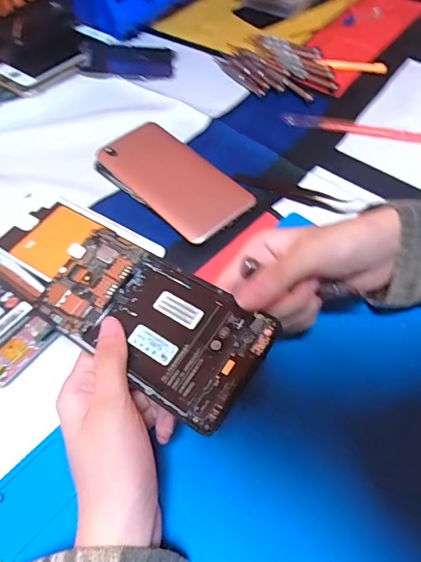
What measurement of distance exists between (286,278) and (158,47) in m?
0.428

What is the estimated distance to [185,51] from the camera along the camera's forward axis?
55.8 centimetres

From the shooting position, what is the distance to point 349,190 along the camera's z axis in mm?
407

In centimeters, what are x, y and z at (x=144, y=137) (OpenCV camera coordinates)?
(-6.5, -14.3, 44.8)

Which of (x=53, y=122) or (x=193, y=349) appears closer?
(x=193, y=349)

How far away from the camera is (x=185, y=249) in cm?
37.5

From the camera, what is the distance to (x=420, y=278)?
30.3 centimetres

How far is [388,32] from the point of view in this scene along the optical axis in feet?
1.853

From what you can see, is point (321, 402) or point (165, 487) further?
point (321, 402)

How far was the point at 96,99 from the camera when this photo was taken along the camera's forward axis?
49.8 centimetres

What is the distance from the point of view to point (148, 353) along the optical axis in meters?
0.259

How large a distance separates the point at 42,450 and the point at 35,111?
36.3cm

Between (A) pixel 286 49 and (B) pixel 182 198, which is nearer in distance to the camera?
(B) pixel 182 198

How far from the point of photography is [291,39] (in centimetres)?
56.5

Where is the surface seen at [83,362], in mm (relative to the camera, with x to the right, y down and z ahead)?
(-74, 47, 263)

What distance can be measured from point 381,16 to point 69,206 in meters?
0.480

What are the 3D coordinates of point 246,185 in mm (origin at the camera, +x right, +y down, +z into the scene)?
(34, -89, 422)

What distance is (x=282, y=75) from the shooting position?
1.669 feet

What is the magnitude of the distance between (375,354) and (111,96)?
387mm

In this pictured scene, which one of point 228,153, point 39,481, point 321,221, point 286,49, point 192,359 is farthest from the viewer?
point 286,49

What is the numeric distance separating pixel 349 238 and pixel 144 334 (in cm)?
13.4

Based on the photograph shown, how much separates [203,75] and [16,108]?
0.701 ft

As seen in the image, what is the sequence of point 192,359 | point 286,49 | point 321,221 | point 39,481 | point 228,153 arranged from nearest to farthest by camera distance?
point 192,359 < point 39,481 < point 321,221 < point 228,153 < point 286,49
